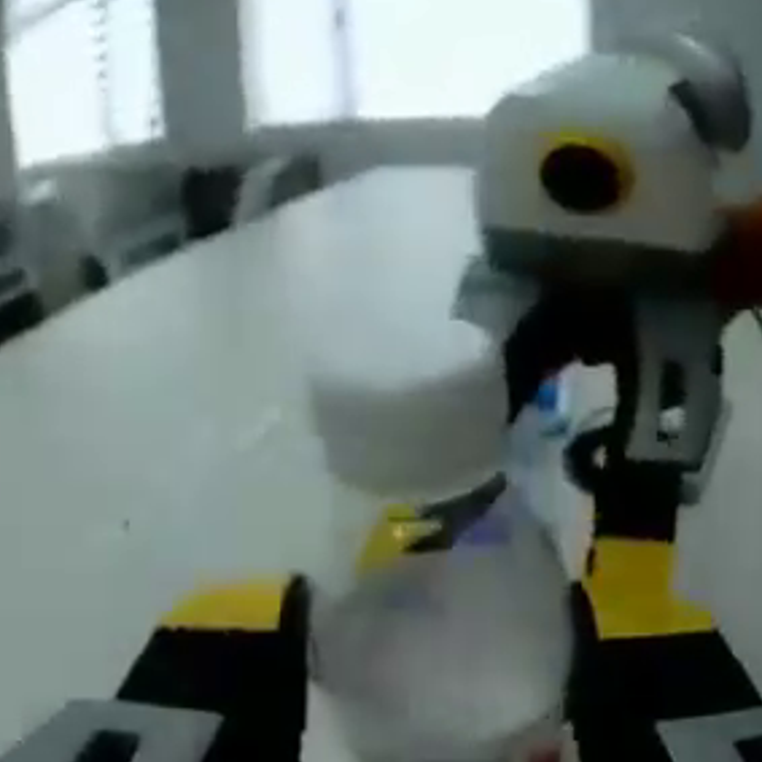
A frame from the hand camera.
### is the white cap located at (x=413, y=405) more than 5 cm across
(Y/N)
N.

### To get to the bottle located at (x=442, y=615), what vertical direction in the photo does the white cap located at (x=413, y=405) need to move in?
down

